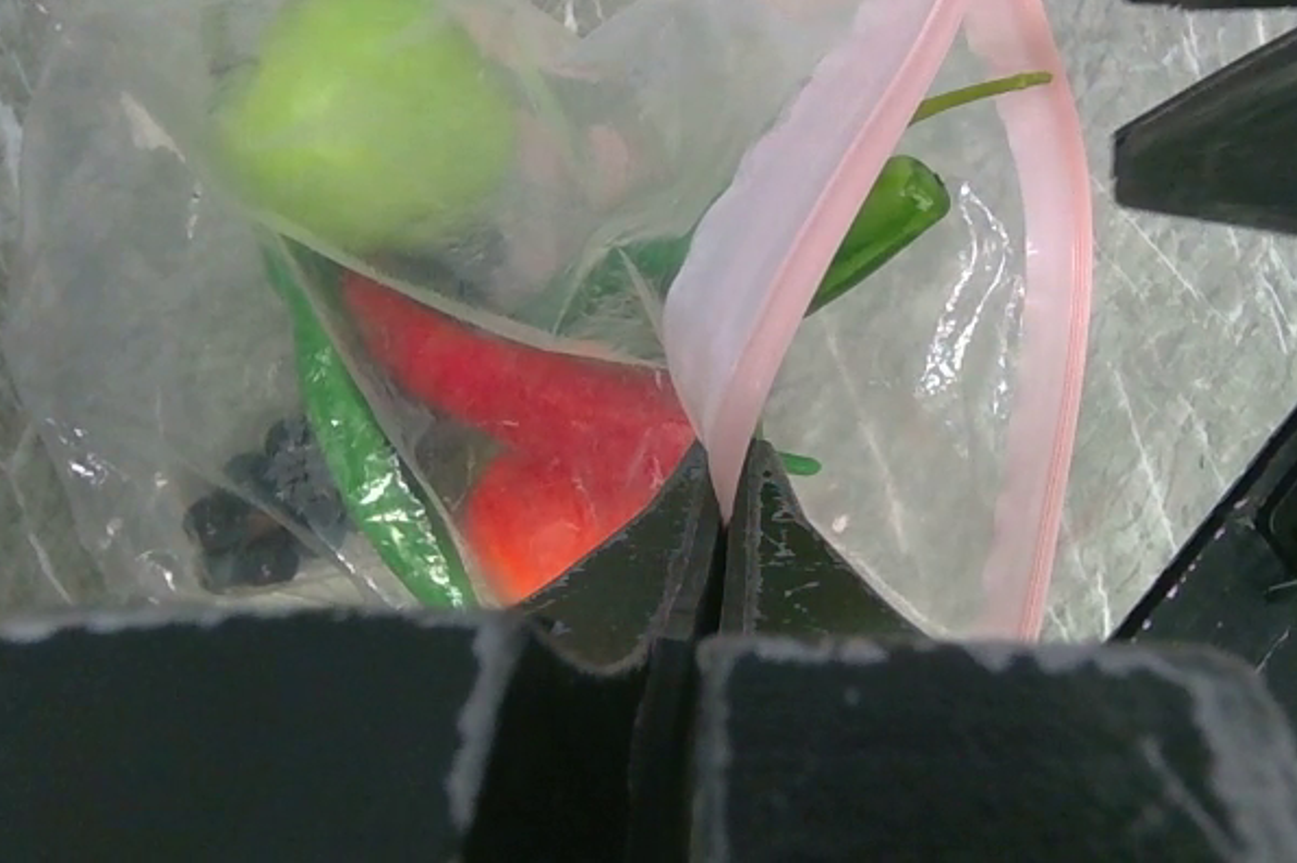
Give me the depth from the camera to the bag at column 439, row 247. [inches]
13.0 inches
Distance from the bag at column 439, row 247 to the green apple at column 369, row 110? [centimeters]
5.3 centimeters
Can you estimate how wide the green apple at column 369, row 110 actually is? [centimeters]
9.0 centimeters
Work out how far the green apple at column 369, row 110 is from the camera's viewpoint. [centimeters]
32.5 centimeters
